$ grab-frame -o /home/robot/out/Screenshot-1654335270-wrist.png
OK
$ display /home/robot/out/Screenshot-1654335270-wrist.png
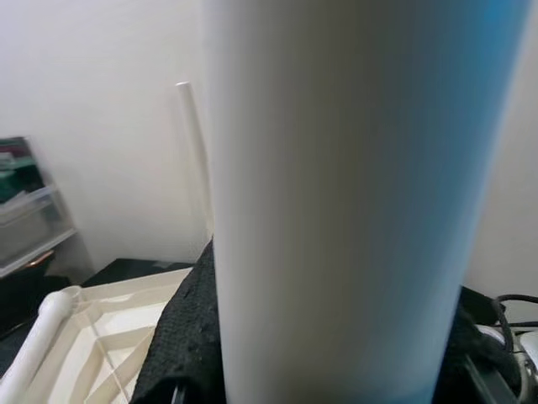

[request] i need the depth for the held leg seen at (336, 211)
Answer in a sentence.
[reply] That's 5.2 cm.
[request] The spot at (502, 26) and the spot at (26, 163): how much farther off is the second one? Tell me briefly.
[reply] By about 73.2 cm.
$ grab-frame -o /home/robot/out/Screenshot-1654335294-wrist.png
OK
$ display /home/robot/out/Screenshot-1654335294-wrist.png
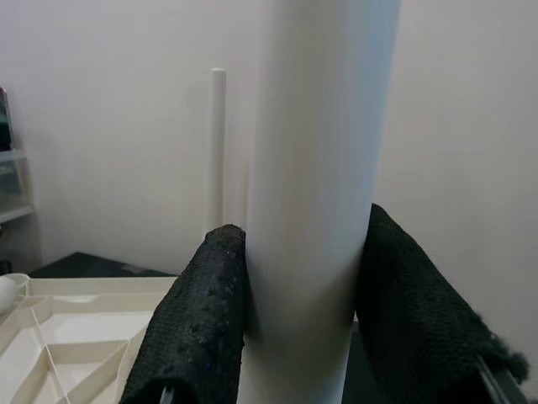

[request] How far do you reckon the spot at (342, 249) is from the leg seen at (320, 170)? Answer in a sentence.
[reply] That's roughly 1.8 cm.
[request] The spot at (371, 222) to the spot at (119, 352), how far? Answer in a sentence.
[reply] The distance is about 43.7 cm.
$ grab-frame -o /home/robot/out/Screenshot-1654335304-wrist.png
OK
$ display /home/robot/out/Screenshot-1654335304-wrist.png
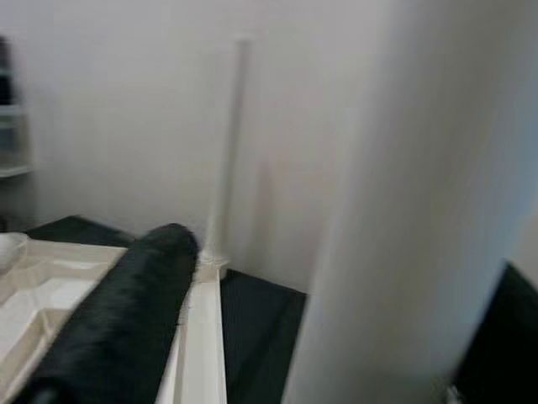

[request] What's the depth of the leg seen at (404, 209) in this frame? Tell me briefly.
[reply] 6.2 cm from the camera.
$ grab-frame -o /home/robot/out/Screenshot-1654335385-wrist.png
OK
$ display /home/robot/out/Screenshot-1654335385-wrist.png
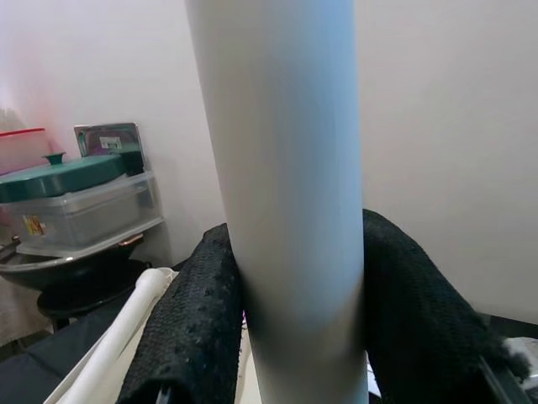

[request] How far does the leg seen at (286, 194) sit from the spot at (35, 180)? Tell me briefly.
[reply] approx 78.3 cm
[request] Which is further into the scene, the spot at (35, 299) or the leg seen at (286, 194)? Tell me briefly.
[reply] Looks like the spot at (35, 299).
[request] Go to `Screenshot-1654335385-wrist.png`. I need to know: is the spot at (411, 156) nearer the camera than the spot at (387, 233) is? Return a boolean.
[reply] False
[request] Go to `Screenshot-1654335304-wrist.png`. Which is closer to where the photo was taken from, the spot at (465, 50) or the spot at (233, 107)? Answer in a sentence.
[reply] It's the spot at (465, 50).
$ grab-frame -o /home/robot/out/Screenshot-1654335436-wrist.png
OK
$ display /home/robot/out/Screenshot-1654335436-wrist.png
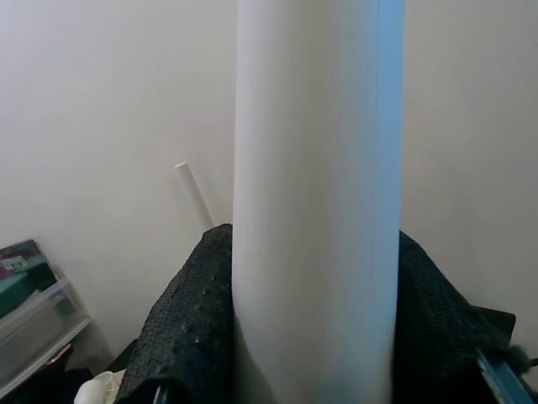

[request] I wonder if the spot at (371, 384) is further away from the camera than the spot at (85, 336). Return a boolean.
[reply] False
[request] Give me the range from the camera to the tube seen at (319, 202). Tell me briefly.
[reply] Approximately 5.7 cm.
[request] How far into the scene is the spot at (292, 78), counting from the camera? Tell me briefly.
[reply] 5.8 cm.
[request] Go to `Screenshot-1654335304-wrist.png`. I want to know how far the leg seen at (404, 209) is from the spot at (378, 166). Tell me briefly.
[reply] Estimated: 0.9 cm.
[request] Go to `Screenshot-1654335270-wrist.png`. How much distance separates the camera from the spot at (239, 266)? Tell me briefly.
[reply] Approximately 6.1 cm.
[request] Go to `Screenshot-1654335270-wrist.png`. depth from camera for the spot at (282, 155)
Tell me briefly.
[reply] 5.1 cm or so.
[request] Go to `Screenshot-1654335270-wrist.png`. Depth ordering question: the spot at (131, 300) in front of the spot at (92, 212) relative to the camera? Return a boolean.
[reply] True
